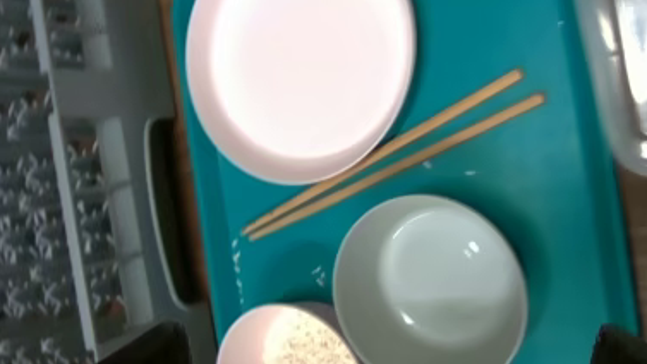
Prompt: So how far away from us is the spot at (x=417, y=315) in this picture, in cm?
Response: approximately 37.4 cm

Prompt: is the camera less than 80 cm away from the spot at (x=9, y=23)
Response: yes

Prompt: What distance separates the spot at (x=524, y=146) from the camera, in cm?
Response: approximately 33.3 cm

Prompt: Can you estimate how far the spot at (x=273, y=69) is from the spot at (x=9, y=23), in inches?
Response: approximately 11.1 in

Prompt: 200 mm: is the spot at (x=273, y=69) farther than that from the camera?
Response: yes

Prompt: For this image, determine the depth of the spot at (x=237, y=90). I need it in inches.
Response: approximately 16.8 in

